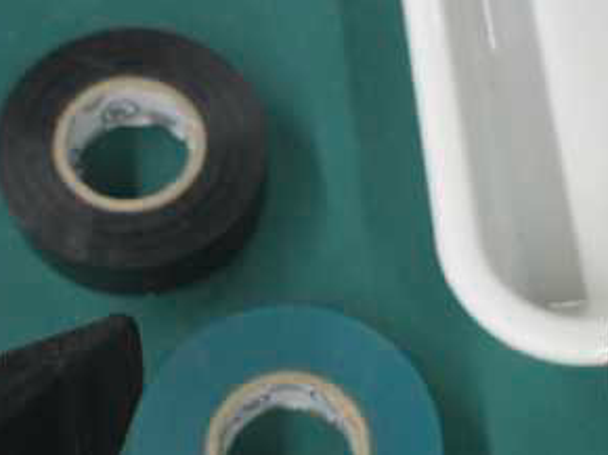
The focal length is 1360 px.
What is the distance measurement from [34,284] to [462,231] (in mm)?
108

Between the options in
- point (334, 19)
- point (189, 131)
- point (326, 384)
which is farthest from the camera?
point (334, 19)

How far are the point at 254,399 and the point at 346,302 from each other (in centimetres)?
3.8

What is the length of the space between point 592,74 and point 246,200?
104 millimetres

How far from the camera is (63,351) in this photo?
137mm

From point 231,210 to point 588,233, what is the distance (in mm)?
92

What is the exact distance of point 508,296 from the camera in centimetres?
29.6

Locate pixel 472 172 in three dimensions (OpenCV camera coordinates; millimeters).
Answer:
(39, -13, 312)

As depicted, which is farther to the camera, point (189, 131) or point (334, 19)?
point (334, 19)

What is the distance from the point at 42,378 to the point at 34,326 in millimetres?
212

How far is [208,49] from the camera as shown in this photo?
0.349m

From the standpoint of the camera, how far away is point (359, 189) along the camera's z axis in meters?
0.351

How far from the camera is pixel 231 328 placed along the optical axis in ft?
1.044

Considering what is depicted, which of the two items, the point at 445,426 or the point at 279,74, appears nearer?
the point at 445,426

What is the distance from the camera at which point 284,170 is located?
0.353 meters

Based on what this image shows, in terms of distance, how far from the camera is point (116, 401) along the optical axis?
5.77 inches

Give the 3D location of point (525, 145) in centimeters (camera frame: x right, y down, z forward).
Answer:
(5.8, -2.2, 35.6)

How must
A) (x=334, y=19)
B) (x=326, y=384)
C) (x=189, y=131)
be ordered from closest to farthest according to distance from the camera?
(x=326, y=384) < (x=189, y=131) < (x=334, y=19)

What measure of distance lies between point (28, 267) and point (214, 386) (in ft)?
0.201

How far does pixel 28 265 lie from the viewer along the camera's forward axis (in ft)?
1.120

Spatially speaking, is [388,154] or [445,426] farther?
[388,154]

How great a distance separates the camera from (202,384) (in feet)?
1.026

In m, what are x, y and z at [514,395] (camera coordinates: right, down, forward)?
(0.051, 0.041, 0.328)
